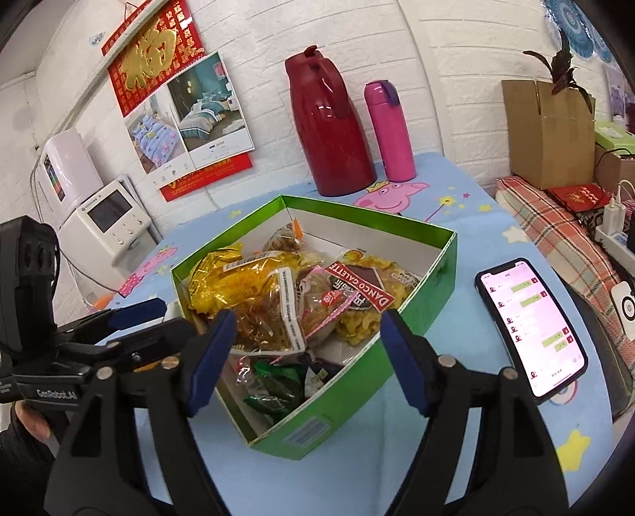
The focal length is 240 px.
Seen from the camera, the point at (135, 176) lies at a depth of 27 in.
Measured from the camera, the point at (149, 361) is 4 in away.
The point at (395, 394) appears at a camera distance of 6 in.
